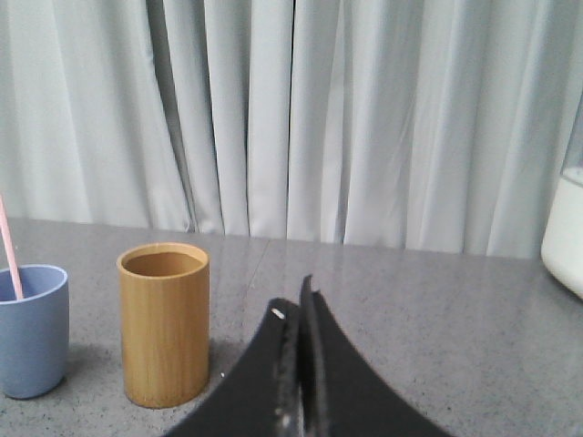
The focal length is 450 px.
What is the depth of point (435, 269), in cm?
74.5
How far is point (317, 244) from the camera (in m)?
0.826
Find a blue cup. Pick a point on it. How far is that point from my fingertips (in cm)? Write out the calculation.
Where the fingertips would meet: at (300, 331), depth ≈ 11.7 cm
Blue cup: at (35, 320), depth ≈ 39.1 cm
Forward = object depth - fingertip depth = 39.1 - 11.7 = 27.4 cm
Right of the fingertips ≈ -22.2 cm
Down from the fingertips ≈ 6.6 cm
Distance = sqrt(forward^2 + right^2 + down^2) = sqrt(27.4^2 + (-22.2)^2 + 6.6^2) = 35.9 cm
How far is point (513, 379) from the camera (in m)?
0.474
